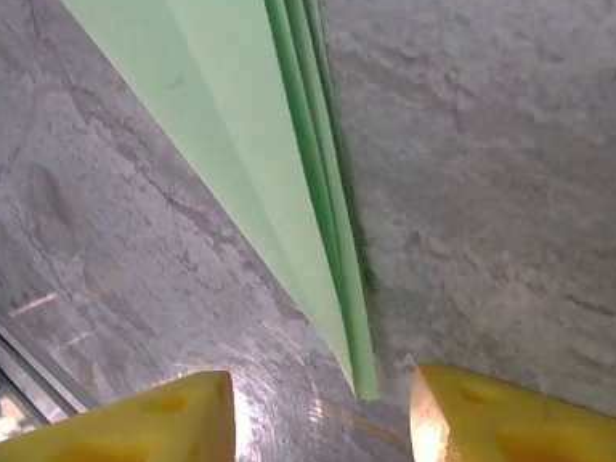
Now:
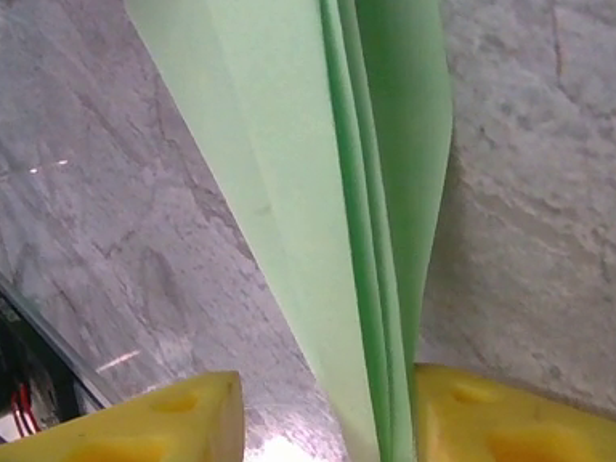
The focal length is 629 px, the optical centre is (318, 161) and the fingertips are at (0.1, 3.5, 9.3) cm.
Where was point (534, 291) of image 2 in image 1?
[393, 152]
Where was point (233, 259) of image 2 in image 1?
[114, 162]
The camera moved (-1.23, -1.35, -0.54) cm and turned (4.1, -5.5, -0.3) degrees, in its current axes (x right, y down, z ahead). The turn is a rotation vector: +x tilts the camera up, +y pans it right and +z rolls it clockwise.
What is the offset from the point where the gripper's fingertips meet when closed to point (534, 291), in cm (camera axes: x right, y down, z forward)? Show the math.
Match in image 1: (393, 152)
Lens distortion: small
With the camera's turn undone = (393, 152) rotated by (-4.1, 5.5, 0.3) degrees = (455, 198)
Shift in y = 198 - 291 = -93 px
Pixels from centre = 198 - 161 = 37 px
Depth = (focal length * move down - pixels from centre * move ahead) / shift = (629 * (-1.35) - 37 * (-0.54)) / (-93) = (-849.15 - (-19.98)) / (-93) = -829.17 / (-93) = 8.9 cm
Right of the camera = (x - centre x) * depth / focal length = (534 - 318) * 8.9 / 629 = 3.1 cm
Down from the camera = (y - centre y) * depth / focal length = (291 - 161) * 8.9 / 629 = 1.8 cm
Offset = (right, down, depth) - fingertips = (3.1, 1.8, 8.9) - (0.1, 3.5, 9.3) = (3.0, -1.7, -0.4) cm
Between the fingers? maybe
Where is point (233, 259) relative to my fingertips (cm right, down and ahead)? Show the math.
Match in image 1: (114, 162)
Lens distortion: small
With the camera's turn undone = (114, 162) rotated by (-4.1, 5.5, 0.3) degrees = (178, 206)
Shift in x = 178 - 233 = -55 px
Pixels from centre = 178 - 318 = -140 px
Depth = (focal length * move right - pixels from centre * move ahead) / shift = (629 * (-1.23) - (-140) * (-0.54)) / (-55) = (-773.67 - 75.6) / (-55) = -849.27 / (-55) = 15.4 cm
Right of the camera = (x - centre x) * depth / focal length = (233 - 318) * 15.4 / 629 = -2.1 cm
Down from the camera = (y - centre y) * depth / focal length = (259 - 161) * 15.4 / 629 = 2.4 cm
Offset = (right, down, depth) - fingertips = (-2.1, 2.4, 15.4) - (0.1, 3.5, 9.3) = (-2.2, -1.1, 6.1) cm
Between the fingers? no
